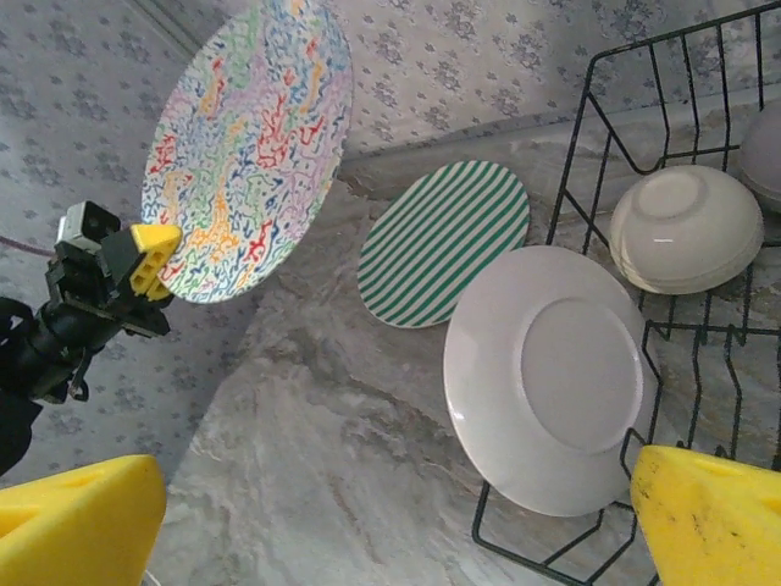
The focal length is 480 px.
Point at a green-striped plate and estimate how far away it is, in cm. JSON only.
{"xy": [461, 214], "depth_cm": 62.1}
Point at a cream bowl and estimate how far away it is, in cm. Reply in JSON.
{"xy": [687, 231], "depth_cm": 36.0}
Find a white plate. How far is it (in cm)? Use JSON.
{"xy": [549, 377], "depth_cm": 33.2}
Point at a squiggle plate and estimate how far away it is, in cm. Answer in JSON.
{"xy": [245, 155], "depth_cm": 36.9}
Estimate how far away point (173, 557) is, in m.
0.640
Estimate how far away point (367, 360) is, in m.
0.607
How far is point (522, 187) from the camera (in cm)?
57.7
